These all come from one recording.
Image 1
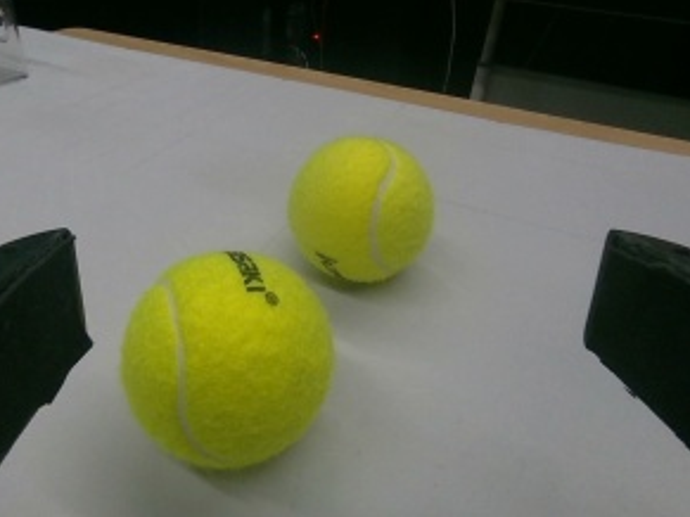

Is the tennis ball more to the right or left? Left
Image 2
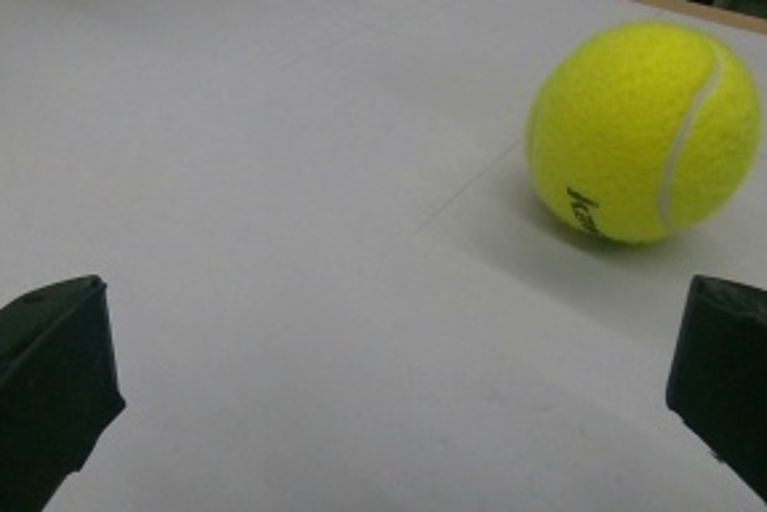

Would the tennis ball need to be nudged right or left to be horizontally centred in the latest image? Left
